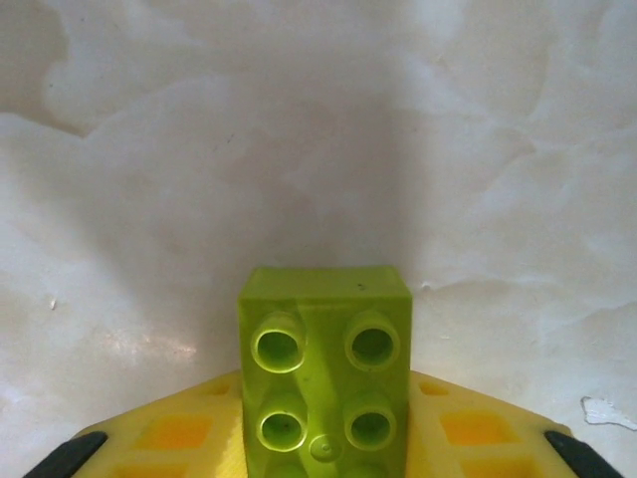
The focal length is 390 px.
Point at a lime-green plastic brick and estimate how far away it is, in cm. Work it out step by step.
Position in the image: (325, 333)
Edges: (242, 372), (408, 372)
Size in pixels = 408 - 242 = 166 px
Physical size ~ 3.1 cm
Distance = focal length * physical size / size in pixels = 390 * 3.1 / 166 = 7.3 cm
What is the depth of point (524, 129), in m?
0.081
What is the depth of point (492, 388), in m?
0.094
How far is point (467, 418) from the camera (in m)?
0.070
